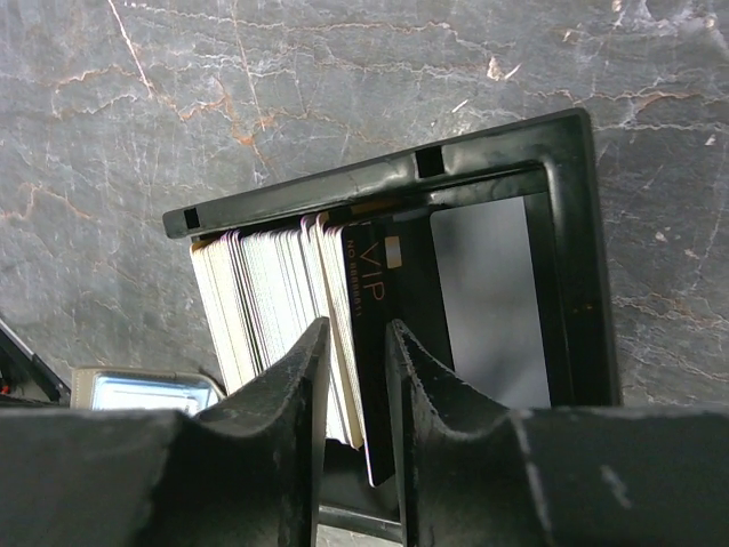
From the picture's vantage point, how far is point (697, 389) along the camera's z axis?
0.527 feet

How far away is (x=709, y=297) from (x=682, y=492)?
0.156 meters

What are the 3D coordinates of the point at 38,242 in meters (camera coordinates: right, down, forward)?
(-0.276, -0.026, 0.374)

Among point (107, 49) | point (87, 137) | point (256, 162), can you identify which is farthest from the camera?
point (87, 137)

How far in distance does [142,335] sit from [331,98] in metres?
0.230

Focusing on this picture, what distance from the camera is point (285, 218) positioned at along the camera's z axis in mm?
149

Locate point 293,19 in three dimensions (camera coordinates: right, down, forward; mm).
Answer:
(-33, -117, 206)

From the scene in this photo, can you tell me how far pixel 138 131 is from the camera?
277mm

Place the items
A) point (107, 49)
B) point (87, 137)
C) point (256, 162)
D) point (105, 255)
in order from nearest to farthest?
point (256, 162) < point (107, 49) < point (87, 137) < point (105, 255)

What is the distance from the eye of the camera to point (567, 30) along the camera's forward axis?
6.08 inches

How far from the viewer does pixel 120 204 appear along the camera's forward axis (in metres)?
0.305

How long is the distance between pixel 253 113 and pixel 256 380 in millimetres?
175

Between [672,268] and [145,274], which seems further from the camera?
[145,274]

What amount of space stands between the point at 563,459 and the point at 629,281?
15.5 cm

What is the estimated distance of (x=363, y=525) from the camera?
0.495 feet

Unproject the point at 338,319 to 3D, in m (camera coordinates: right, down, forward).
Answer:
(-0.008, 0.015, 0.146)

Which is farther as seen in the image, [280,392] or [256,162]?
[256,162]

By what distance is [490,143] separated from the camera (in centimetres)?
10.3

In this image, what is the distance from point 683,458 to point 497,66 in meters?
0.166

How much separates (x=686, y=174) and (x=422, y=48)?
0.107 m

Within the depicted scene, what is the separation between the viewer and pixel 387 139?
0.645 feet

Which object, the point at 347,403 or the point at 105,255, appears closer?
the point at 347,403

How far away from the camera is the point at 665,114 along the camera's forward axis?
146 mm
